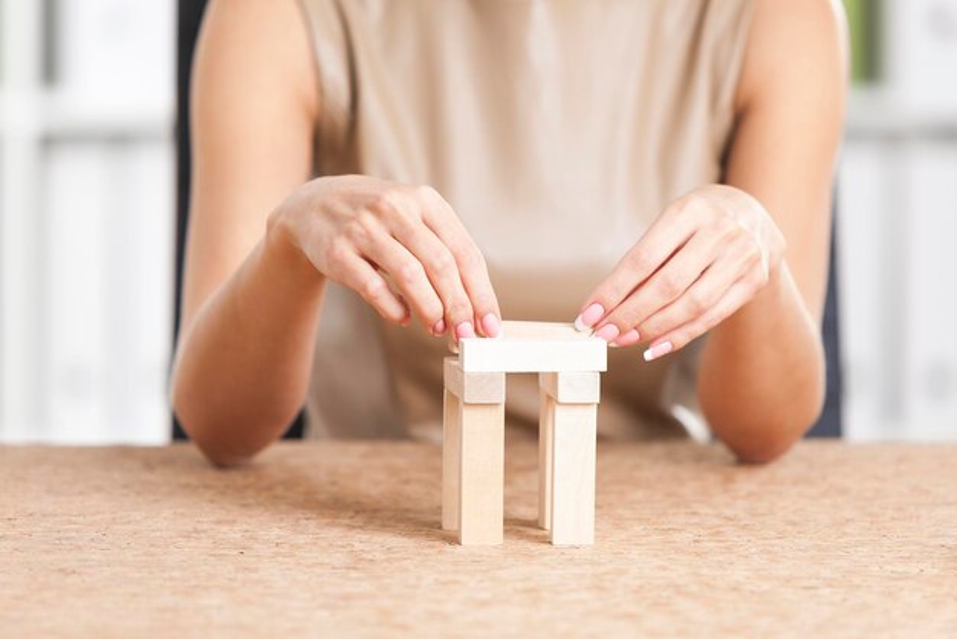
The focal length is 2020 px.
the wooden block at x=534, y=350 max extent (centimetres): 7.4
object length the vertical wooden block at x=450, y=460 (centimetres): 7.3
